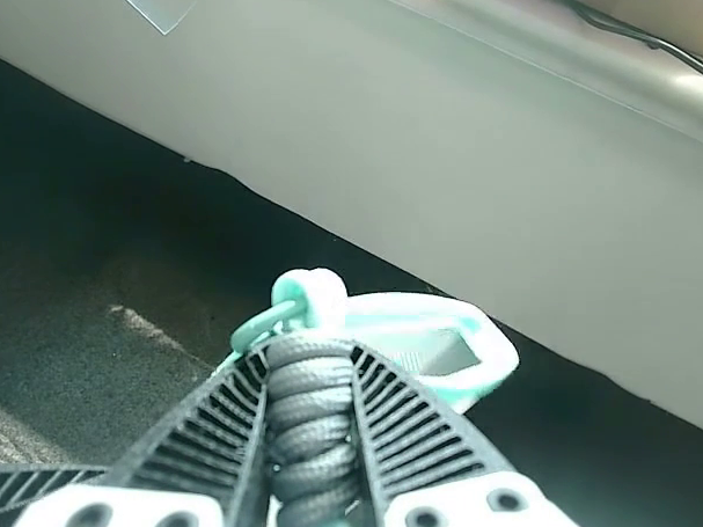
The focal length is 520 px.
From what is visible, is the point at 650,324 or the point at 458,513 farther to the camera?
the point at 650,324

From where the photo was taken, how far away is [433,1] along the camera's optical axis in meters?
0.33

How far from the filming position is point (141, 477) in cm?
8.0

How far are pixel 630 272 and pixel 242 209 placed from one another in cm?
36.5

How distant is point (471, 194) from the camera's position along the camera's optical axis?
42.1 cm

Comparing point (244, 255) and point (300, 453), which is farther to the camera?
point (244, 255)

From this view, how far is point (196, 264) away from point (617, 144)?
0.36m

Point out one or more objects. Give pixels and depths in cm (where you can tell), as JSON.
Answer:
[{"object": "teal ring", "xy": [310, 295]}, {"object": "pale wall", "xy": [461, 156], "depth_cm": 40.3}]

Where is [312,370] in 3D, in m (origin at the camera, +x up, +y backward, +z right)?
(-0.022, -0.108, -0.008)

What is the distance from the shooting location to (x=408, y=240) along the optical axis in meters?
0.49

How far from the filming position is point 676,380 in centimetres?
43.2

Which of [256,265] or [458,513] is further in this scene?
[256,265]

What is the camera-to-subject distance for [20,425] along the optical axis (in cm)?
36.6

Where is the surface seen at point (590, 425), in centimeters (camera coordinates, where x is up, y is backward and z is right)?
(-14.2, -45.5, 20.8)

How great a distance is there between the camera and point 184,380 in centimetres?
41.1

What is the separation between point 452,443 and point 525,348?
1.414 feet

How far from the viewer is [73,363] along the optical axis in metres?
0.40

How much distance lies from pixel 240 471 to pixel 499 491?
42 millimetres
